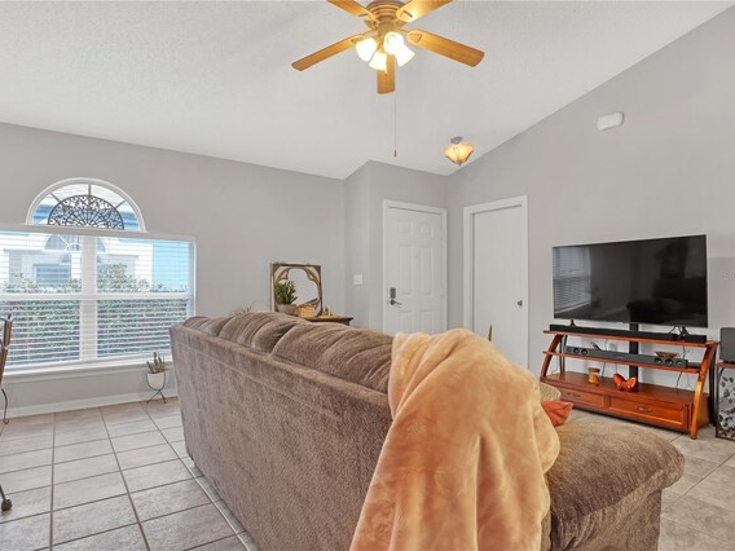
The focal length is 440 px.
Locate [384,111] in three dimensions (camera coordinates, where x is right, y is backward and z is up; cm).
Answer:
(16, -413, 153)

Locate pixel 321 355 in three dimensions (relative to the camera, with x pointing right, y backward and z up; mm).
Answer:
(-135, -1290, -233)

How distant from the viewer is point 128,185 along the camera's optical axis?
13.3 ft

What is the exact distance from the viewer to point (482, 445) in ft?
2.54

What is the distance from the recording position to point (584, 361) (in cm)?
434

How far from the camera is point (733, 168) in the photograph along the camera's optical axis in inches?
135

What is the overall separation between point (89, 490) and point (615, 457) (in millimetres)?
2501

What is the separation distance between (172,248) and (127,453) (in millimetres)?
2084

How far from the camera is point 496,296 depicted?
5191 millimetres

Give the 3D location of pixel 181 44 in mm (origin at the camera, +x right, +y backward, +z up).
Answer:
(-1241, -2917, 1542)

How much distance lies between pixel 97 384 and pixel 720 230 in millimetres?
5334

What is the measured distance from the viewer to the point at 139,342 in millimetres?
4157

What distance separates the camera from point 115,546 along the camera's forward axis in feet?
5.96

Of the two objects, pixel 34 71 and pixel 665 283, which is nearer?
pixel 34 71

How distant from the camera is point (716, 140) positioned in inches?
139

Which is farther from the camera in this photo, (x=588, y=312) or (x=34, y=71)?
(x=588, y=312)

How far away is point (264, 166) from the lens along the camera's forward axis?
4.83 m

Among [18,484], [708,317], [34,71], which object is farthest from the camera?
[708,317]

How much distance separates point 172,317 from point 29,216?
1.46 m

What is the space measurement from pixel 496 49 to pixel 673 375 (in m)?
3.03

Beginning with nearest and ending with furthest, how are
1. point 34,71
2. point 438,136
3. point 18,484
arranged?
point 18,484 < point 34,71 < point 438,136

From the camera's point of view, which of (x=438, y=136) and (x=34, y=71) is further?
(x=438, y=136)

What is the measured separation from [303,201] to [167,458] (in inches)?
124
